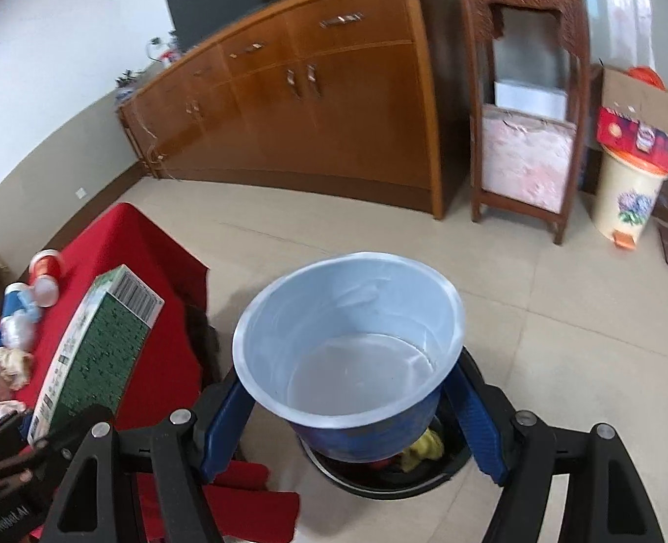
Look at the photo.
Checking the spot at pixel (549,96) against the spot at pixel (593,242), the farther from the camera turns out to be the spot at pixel (593,242).
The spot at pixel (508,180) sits 72.8 cm from the camera.
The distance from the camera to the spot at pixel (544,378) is 49.3 cm.
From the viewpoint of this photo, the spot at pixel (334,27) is 63.0 cm away.
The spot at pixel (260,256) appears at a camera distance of 102.0 cm.
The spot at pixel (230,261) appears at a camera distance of 104.5 cm.
